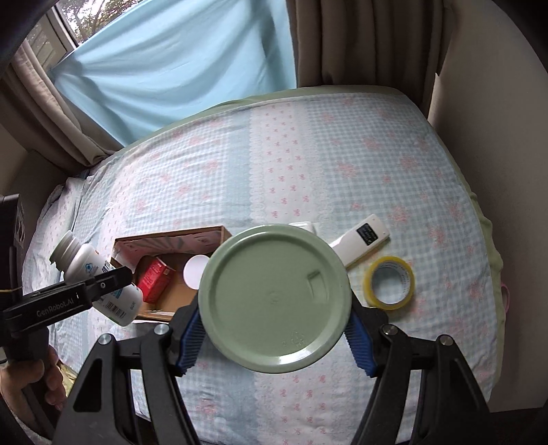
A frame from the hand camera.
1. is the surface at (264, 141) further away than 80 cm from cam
No
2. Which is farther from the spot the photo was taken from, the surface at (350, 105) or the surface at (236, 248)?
surface at (350, 105)
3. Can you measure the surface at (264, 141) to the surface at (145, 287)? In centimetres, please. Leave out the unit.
48.6
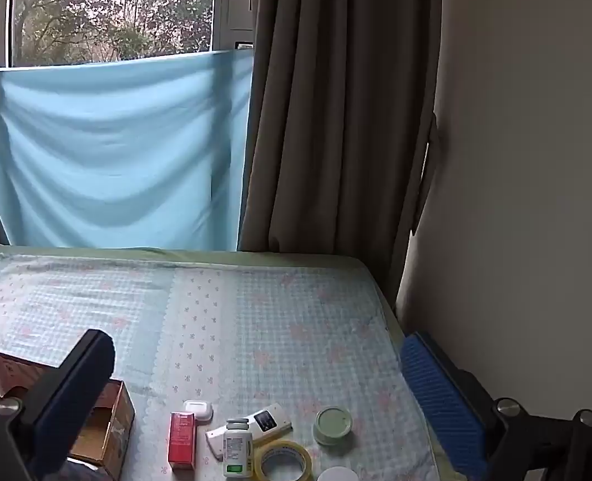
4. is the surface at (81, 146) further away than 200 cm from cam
No
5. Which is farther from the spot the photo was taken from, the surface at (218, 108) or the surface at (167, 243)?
surface at (167, 243)
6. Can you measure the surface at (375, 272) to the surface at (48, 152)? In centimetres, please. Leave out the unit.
129.8
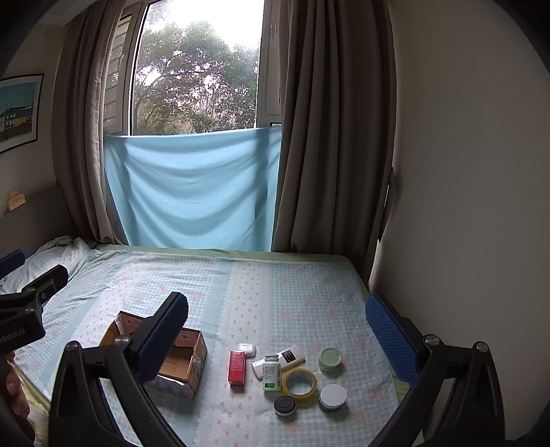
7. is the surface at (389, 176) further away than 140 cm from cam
No
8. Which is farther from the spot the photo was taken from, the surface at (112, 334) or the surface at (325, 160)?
surface at (325, 160)
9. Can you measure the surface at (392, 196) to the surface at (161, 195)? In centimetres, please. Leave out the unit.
130.8
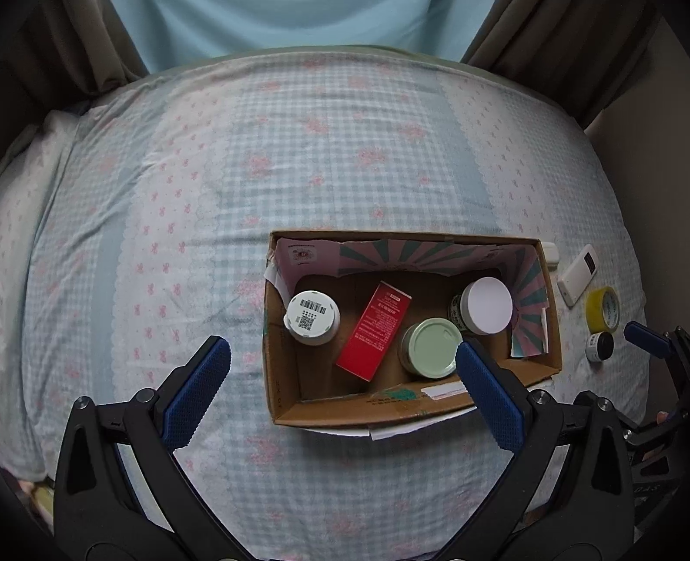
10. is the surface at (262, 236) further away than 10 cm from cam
Yes
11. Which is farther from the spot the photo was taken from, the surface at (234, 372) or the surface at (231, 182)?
surface at (231, 182)
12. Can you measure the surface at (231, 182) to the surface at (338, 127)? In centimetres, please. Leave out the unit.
19.6
